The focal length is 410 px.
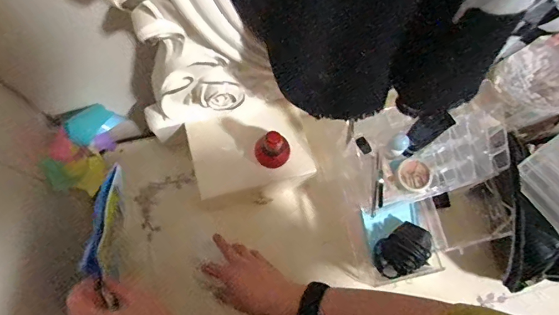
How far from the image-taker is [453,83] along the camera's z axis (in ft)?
1.481

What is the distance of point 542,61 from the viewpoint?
0.613m

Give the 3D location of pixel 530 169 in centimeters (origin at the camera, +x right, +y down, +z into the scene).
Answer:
(33.8, 1.7, 55.6)

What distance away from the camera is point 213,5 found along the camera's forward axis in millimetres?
369

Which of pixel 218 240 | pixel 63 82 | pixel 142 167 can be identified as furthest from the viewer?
pixel 142 167

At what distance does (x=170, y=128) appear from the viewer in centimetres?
63.4

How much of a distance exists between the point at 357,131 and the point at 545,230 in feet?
1.036

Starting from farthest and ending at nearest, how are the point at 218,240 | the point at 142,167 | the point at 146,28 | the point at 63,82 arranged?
the point at 142,167, the point at 218,240, the point at 63,82, the point at 146,28

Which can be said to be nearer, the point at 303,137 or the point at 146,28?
the point at 146,28

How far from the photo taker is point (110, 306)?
453 mm

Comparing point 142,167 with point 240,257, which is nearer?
point 240,257

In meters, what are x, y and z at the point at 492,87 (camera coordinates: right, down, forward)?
(0.318, -0.104, 0.615)

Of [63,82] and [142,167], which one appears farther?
[142,167]

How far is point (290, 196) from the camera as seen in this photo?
704mm

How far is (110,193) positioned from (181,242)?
22.2cm

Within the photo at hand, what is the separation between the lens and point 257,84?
60.3cm

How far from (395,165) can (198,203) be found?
0.329 metres

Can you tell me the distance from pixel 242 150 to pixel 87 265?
280 millimetres

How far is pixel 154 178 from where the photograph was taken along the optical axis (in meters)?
0.705

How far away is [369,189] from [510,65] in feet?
0.905

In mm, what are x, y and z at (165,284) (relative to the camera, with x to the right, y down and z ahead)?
(-179, 200, 650)

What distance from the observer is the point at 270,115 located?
24.93 inches

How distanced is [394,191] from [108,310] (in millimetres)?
400
